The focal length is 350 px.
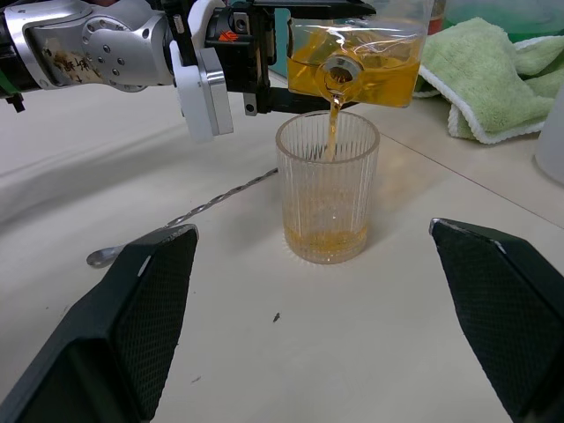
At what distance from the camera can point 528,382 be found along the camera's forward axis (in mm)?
65

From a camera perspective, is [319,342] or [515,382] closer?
[515,382]

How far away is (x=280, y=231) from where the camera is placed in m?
0.292

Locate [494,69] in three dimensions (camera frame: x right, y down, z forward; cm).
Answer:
(21.9, -14.1, 35.0)

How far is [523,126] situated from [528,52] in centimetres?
11.4

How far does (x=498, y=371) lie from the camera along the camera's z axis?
0.242 feet

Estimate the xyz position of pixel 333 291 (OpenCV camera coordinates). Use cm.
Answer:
(3.7, 5.9, 24.6)

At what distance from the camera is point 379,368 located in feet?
0.663

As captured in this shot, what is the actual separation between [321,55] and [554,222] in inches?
9.14

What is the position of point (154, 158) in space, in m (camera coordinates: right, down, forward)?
(-0.139, -0.055, 0.384)

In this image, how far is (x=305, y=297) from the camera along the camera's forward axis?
243 millimetres

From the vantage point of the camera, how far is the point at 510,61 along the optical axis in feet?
1.168

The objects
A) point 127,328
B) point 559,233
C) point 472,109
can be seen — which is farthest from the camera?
point 472,109

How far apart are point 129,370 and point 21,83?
0.948 feet

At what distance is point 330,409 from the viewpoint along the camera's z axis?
0.188m

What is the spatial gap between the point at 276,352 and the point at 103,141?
0.337 metres

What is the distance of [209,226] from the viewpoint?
0.985 ft

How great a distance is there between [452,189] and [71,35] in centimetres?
33.0

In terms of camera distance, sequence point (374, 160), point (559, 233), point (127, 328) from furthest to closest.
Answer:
1. point (559, 233)
2. point (374, 160)
3. point (127, 328)

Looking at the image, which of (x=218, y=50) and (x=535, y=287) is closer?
(x=535, y=287)

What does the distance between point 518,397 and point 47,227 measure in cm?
35.2

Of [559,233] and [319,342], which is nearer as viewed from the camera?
[319,342]

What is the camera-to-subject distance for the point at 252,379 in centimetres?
20.2
